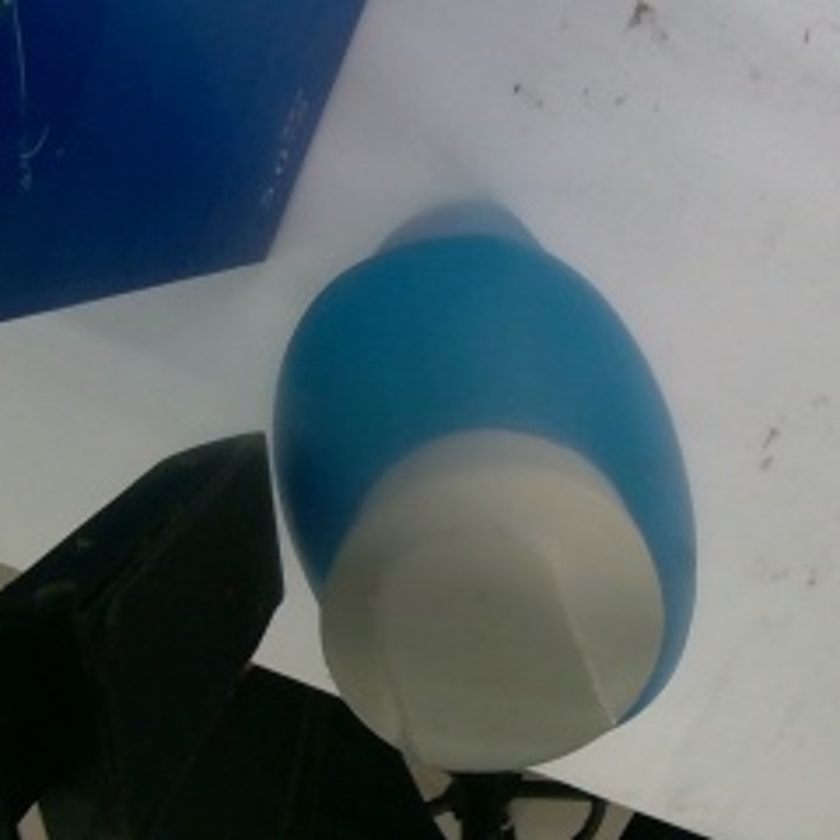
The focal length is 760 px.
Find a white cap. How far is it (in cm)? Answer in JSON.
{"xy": [491, 614], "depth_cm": 6.3}
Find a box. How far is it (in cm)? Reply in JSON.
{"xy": [134, 145], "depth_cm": 12.1}
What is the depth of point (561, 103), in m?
0.235
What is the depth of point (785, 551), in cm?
28.6
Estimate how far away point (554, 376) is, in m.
0.088
